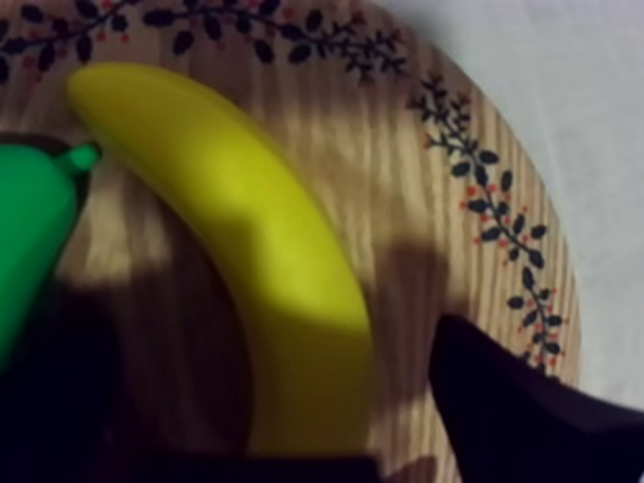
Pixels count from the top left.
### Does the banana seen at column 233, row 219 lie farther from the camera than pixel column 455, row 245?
No

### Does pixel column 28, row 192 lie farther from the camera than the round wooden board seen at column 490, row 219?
No

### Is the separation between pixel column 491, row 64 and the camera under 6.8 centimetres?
No

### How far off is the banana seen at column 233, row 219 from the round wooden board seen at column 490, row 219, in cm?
9.1 centimetres

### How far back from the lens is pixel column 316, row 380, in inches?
4.6 inches

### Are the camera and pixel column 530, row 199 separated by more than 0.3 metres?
No

